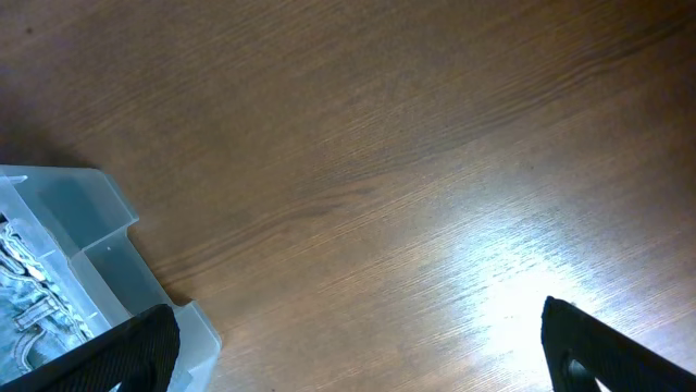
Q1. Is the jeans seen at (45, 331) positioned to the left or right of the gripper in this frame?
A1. left

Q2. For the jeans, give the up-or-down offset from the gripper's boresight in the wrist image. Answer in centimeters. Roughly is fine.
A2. 15 down

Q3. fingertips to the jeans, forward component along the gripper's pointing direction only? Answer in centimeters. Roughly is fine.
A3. 14

